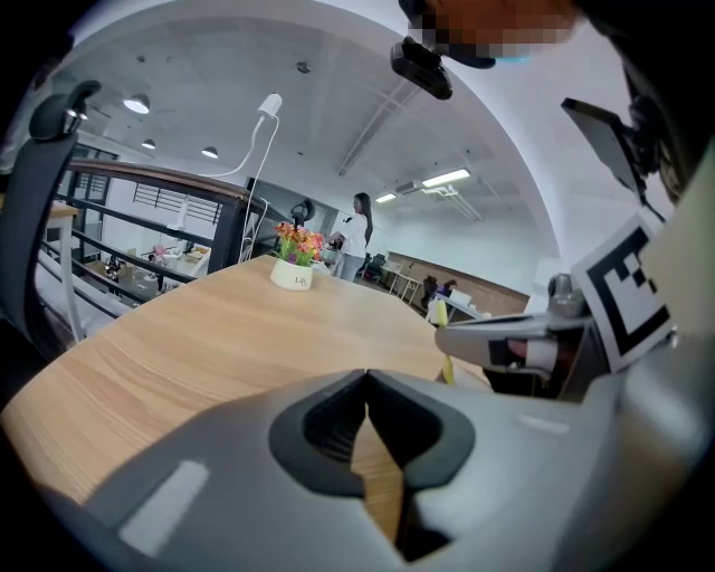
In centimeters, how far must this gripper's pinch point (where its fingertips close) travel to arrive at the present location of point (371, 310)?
49.1

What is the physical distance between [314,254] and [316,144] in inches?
197.58

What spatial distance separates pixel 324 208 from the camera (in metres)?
4.995

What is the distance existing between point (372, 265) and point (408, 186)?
2660 millimetres

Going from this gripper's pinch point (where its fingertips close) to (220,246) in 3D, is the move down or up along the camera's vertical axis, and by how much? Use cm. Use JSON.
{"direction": "up", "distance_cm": 20.4}

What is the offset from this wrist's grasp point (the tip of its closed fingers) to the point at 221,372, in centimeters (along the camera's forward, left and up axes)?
(3.7, 16.5, -4.6)

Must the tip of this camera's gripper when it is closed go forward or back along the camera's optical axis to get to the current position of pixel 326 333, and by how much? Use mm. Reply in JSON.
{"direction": "forward", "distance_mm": 220}

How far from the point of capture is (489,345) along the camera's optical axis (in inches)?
3.91

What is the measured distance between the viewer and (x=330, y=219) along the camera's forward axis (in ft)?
16.753

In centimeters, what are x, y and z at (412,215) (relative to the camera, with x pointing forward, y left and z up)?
(507.8, -170.4, 227.8)

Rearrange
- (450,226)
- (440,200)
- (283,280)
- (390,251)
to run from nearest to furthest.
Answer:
(283,280), (440,200), (450,226), (390,251)

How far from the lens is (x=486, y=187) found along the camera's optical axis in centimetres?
257.2

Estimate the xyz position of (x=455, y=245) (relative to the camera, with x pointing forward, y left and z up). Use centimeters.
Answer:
(359.6, -223.5, 94.6)

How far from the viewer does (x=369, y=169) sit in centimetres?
415.2

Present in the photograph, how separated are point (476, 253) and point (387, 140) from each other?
116.72 inches

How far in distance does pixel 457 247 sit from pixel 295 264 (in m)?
4.001

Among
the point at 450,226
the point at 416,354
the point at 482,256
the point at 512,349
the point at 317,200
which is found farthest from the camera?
the point at 317,200

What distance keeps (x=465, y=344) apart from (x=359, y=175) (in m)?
5.741

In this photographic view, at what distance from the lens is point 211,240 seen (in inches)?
20.49

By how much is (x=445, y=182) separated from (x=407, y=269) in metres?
2.650

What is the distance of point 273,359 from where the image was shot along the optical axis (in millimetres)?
207

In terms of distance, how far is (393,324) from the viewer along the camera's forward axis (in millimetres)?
533

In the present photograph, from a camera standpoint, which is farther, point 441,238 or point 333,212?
point 333,212

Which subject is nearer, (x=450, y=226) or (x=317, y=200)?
(x=450, y=226)

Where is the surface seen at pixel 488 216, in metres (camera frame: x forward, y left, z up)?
(2.958, -2.768, 1.494)

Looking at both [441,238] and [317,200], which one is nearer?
[441,238]

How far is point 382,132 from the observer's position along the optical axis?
242.4cm
